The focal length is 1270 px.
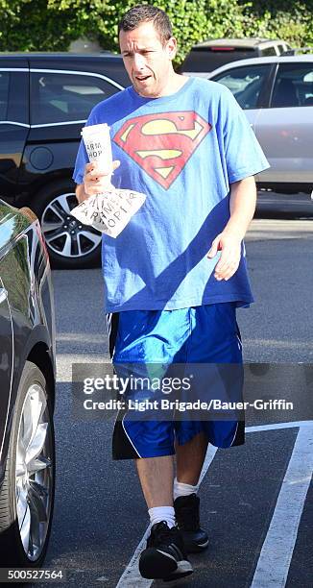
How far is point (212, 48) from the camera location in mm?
21562

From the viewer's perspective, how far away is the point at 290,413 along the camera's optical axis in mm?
6512

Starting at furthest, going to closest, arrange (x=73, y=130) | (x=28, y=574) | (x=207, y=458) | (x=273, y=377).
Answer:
(x=73, y=130), (x=273, y=377), (x=207, y=458), (x=28, y=574)

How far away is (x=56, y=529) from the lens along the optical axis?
4859 mm

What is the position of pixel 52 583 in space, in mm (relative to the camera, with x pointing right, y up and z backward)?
(-354, -983, -4297)

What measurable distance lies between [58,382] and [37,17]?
1883 cm

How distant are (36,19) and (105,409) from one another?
67.7ft

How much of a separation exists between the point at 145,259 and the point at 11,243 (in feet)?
1.55

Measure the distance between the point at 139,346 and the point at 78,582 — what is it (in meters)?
0.83

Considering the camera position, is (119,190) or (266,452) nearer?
(119,190)

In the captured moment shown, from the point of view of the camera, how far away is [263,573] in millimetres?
4352

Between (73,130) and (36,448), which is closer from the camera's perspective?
(36,448)

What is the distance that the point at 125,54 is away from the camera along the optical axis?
429 centimetres

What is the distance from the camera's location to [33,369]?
4.33 m

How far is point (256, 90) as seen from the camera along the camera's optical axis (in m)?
14.1

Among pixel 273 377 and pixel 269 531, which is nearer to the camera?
pixel 269 531

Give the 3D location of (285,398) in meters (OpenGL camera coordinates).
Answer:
(0.69, -0.56, -6.74)

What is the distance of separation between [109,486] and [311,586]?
1.36 m

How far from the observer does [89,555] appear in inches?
181

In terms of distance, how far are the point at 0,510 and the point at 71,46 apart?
74.6ft

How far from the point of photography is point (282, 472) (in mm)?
5492

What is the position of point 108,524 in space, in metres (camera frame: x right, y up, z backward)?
(-0.18, -0.89, -4.92)

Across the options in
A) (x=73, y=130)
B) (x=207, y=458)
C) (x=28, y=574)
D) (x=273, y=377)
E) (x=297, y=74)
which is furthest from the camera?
(x=297, y=74)
